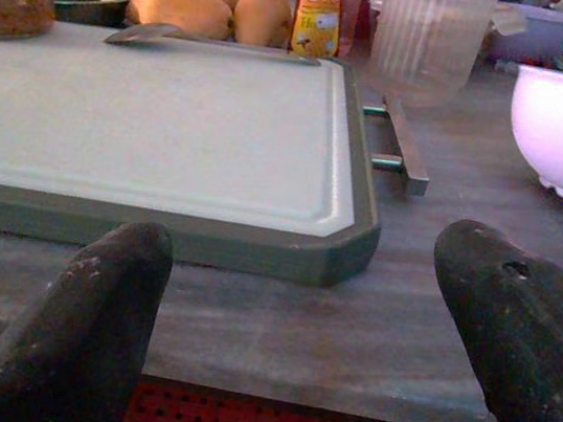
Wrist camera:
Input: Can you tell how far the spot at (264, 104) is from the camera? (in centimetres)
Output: The depth is 27.8 centimetres.
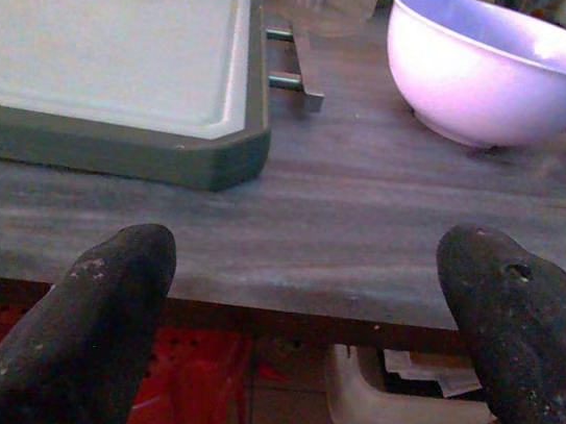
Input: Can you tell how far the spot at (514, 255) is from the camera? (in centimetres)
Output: The depth is 8.2 centimetres.
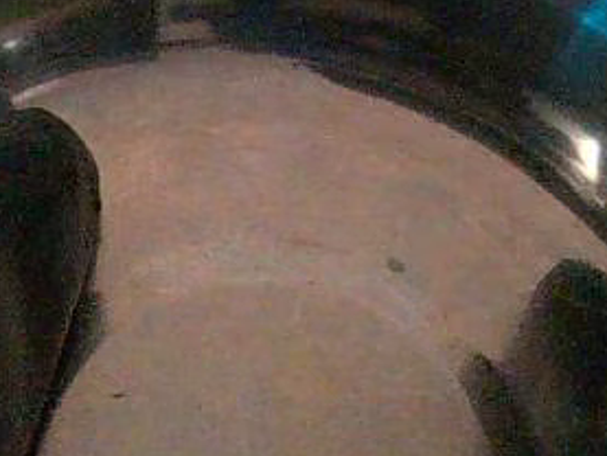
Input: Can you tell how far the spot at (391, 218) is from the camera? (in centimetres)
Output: The depth is 11.7 centimetres.
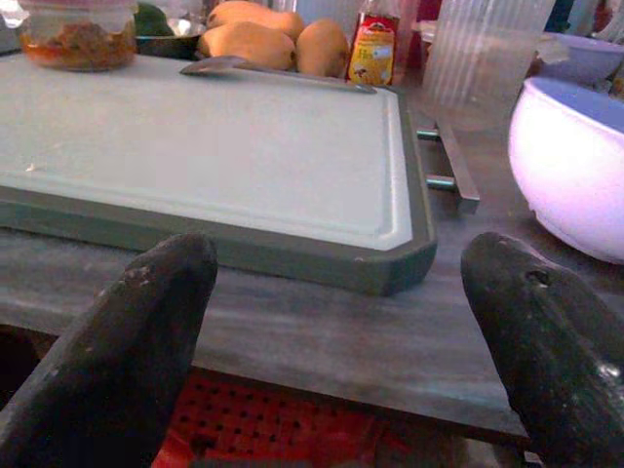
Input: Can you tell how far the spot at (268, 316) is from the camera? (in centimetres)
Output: The depth is 16.1 centimetres.
